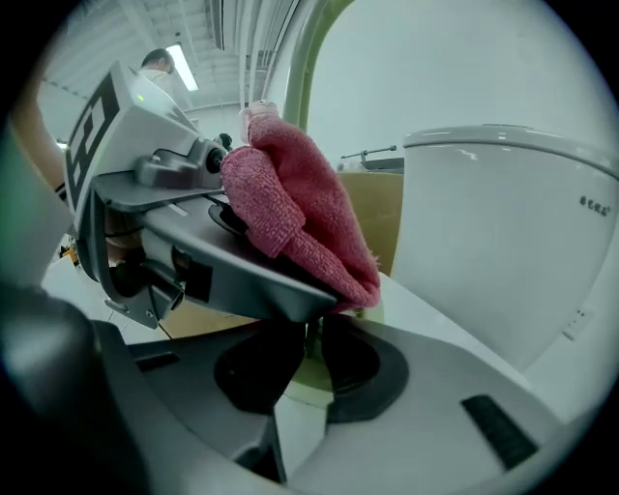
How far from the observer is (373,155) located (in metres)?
0.550

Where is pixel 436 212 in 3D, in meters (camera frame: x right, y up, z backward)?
(0.219, 0.058, -0.201)

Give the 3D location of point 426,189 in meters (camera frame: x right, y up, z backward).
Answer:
(0.206, 0.100, -0.208)

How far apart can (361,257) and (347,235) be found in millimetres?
17

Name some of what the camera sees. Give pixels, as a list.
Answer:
- toilet brush (295,82)

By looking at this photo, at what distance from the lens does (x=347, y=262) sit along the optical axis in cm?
8.7

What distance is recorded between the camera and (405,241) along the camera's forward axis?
287mm

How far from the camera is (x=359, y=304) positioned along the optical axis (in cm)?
8.6

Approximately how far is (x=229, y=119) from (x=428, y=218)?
13.837 feet

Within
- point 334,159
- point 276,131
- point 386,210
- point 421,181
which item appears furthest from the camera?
point 334,159

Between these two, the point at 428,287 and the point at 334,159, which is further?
the point at 334,159

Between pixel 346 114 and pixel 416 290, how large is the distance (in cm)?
87.8

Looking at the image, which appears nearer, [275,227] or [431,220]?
[275,227]

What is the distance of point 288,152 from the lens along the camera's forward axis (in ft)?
0.239

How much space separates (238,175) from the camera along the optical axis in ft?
0.232

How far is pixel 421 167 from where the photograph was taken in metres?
0.202

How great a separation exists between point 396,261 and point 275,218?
35.1 cm

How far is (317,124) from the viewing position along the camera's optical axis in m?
0.916
